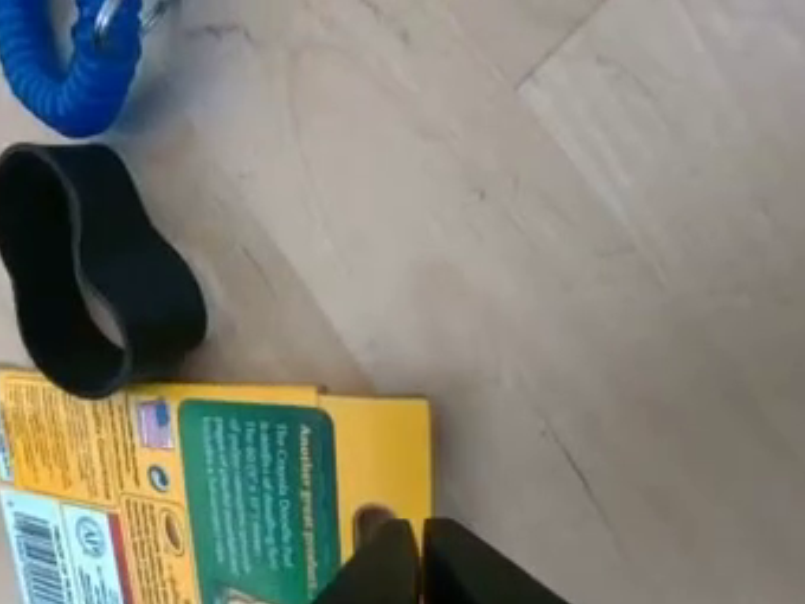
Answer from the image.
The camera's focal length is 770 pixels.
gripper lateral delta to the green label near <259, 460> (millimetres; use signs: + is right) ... -25
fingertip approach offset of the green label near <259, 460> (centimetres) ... 3
